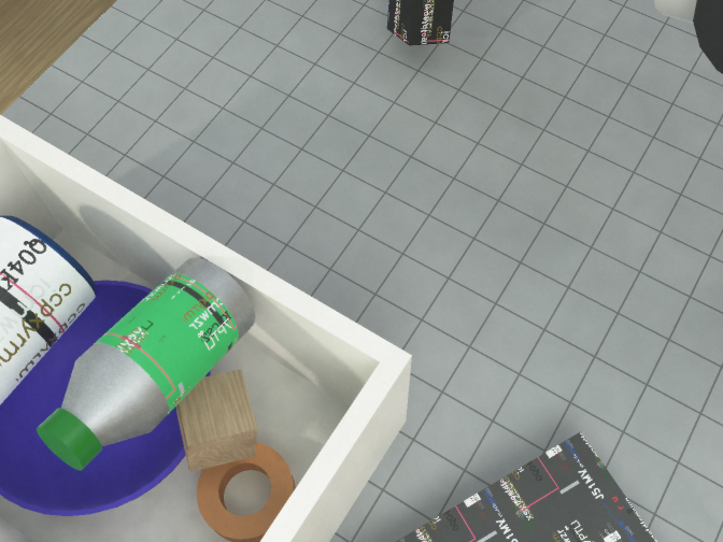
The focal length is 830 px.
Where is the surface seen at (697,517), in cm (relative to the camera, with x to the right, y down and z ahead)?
(20.9, 15.3, 51.0)

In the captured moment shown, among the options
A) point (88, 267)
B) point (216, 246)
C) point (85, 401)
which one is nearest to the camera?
point (85, 401)

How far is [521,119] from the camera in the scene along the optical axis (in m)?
0.650

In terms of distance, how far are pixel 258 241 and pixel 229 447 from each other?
18.6cm

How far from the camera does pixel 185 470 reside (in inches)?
20.78

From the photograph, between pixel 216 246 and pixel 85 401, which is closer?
pixel 85 401

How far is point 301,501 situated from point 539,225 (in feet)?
0.977

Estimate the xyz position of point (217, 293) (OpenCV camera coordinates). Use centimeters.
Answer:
(-7.7, 1.2, 44.4)

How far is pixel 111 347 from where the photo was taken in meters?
0.415

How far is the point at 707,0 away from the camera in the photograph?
0.439 meters

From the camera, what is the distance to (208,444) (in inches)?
17.76

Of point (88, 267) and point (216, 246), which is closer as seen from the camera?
point (216, 246)

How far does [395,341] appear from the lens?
0.568 m

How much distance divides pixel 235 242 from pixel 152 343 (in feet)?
0.642

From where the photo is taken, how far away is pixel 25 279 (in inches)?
18.24

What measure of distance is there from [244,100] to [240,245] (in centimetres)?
13.3

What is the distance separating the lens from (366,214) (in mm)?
614
